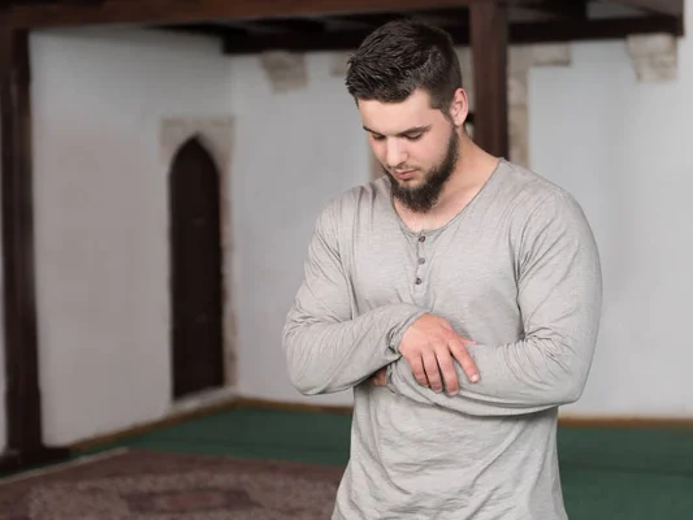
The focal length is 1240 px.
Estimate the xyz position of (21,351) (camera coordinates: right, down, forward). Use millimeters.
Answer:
(-2028, 572, 7745)

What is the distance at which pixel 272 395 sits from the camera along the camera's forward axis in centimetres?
996

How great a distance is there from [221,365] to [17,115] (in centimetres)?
318

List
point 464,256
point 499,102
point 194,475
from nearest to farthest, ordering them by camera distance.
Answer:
point 464,256 → point 499,102 → point 194,475

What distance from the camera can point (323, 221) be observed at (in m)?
2.21

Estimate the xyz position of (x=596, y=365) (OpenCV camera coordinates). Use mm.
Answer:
(1768, 750, 8802)

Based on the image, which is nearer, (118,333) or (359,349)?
(359,349)

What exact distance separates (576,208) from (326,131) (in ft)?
25.3

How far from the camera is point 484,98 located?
20.3 feet

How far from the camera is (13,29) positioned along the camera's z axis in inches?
302

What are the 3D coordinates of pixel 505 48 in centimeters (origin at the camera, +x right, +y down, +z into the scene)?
(80, -106, 626)

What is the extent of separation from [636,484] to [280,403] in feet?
11.9

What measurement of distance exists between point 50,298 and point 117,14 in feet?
6.52

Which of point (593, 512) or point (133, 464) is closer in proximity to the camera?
point (593, 512)

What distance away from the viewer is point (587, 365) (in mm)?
2024

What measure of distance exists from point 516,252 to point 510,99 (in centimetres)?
706

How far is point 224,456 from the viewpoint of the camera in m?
8.01

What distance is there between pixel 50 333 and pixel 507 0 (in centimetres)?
377

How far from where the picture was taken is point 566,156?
8.83m

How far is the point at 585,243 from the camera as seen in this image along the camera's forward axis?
2.01 m

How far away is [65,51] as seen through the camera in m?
8.25

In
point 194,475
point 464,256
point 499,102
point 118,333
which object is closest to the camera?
point 464,256
